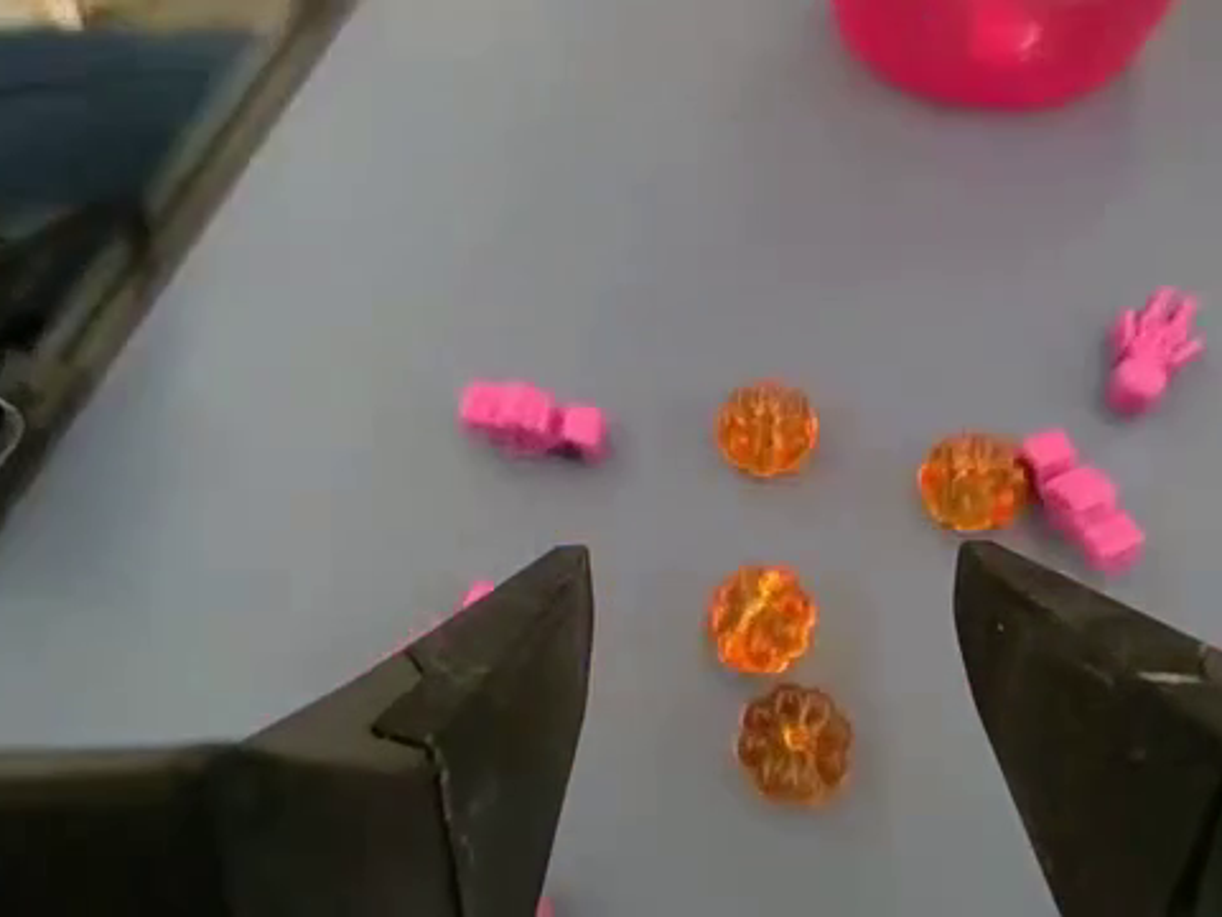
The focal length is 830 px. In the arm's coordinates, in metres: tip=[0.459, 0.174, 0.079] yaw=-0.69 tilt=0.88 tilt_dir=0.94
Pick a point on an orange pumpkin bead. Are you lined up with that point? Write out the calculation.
Orange pumpkin bead: pixel (795, 727)
Spot straight below the gripper: (770, 720)
Error right in the picture ≈ 0.005 m
Error up in the picture ≈ -0.002 m
Picture right, in the arm's axes = (cos(yaw), sin(yaw)) = (cos(-0.69), sin(-0.69)) = (0.771, -0.637)
Picture up, in the arm's axes = (-sin(yaw), cos(yaw)) = (0.637, 0.771)
Move = error right · picture right + error up · picture up = 0.005 · (0.771, -0.637) + (-0.002) · (0.637, 0.771) = (0.003, -0.005) m
New position = tip + move = (0.459, 0.174) + (0.003, -0.005) = (0.462, 0.169) m
Distance to move = √(0.003² + (-0.005)²) = 0.006 m
Lined up (within 0.02 m)? 0.006 < 0.02, so yes
